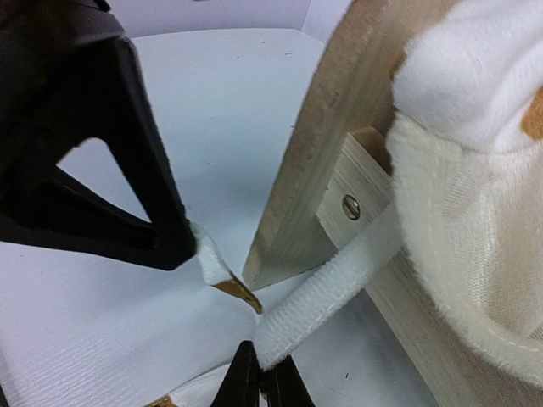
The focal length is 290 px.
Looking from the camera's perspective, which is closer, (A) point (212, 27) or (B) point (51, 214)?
(B) point (51, 214)

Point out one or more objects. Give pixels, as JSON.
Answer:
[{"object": "wider white strap", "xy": [327, 292]}]

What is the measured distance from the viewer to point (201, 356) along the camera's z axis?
0.14 meters

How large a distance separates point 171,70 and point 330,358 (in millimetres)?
374

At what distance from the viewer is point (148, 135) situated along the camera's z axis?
0.212 ft

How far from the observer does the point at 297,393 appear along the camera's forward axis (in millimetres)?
62

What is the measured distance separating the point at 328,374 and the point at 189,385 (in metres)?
0.08

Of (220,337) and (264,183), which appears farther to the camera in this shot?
(264,183)

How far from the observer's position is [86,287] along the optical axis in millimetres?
151

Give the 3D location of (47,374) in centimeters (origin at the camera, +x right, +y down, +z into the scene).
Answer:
(-12.0, 9.4, 11.0)

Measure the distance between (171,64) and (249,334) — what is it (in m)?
0.36

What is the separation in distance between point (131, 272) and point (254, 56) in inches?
16.19

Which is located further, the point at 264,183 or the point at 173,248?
the point at 264,183

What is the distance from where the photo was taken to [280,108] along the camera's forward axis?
340mm

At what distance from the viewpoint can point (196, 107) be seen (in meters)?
0.30

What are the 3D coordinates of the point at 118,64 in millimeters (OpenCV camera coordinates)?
(-29, -27, 47)

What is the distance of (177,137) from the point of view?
0.857 feet

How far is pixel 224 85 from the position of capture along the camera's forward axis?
13.88 inches
